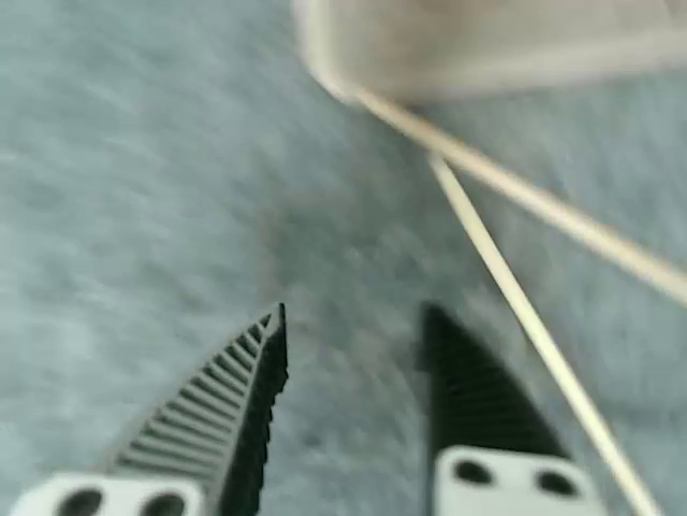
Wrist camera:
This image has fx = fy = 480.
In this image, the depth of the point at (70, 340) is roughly 15.8 centimetres.
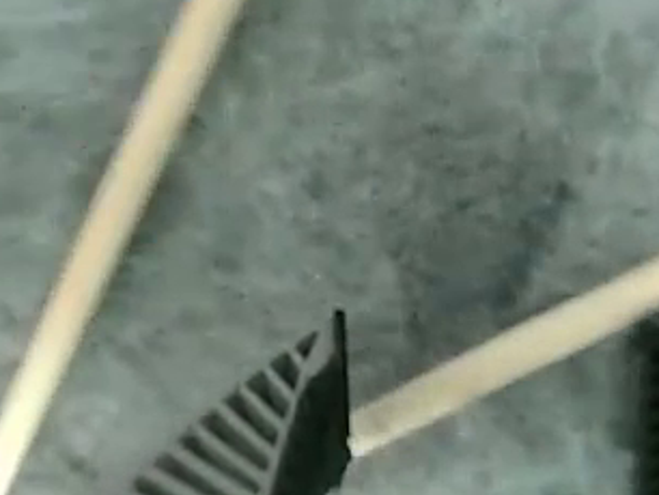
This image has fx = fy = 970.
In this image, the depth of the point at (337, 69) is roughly 12.2 centimetres.
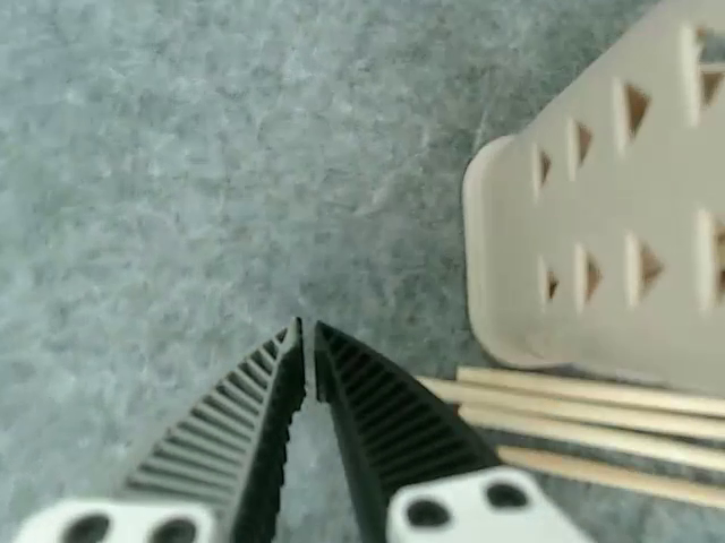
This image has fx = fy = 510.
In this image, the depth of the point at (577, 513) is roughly 15.6 centimetres.
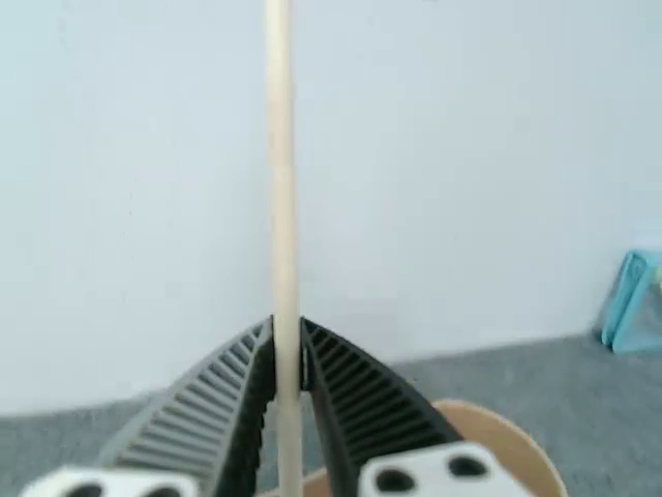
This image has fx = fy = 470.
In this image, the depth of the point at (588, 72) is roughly 33.9 centimetres.
